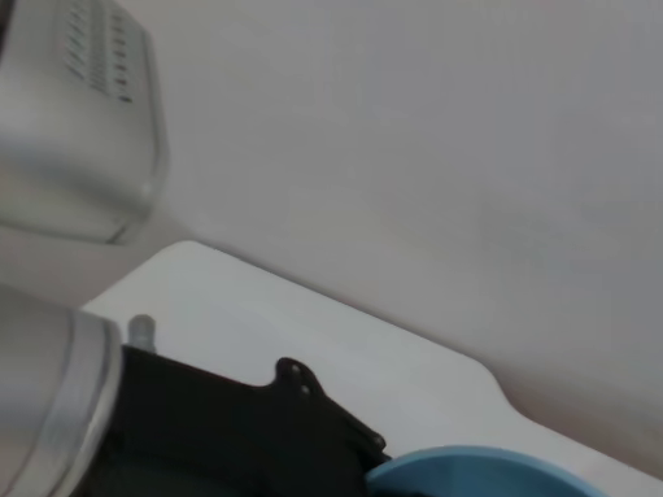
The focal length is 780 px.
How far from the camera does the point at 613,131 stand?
13.39 inches

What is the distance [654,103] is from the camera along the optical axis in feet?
1.043

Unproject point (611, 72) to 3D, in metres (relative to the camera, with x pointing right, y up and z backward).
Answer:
(0.113, 0.072, -0.324)

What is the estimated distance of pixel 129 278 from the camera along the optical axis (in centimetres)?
76.0

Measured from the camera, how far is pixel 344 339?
1.930 ft

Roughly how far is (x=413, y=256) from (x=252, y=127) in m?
0.150

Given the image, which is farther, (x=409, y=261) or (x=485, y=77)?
(x=409, y=261)

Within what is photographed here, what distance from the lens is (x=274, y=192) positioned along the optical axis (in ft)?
1.935

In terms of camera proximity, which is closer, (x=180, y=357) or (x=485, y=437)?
(x=485, y=437)

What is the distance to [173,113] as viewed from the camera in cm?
63.3

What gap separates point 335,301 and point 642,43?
0.363 metres

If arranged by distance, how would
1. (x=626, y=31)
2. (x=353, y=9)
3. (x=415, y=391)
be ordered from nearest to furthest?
(x=626, y=31) → (x=353, y=9) → (x=415, y=391)

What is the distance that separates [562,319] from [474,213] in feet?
0.246

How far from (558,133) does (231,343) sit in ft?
1.140

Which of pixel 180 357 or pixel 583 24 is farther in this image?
pixel 180 357

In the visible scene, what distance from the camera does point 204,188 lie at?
677 mm

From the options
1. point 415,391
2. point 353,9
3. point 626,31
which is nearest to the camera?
point 626,31

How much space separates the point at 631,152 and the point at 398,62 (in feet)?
0.419

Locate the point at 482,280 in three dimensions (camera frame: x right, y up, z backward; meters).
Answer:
(0.089, -0.019, -0.468)

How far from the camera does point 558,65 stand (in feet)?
1.116

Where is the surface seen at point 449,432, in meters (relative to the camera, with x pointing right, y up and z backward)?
(0.072, -0.113, -0.489)

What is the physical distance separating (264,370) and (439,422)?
0.151m

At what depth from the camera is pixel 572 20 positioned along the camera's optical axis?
0.322 meters
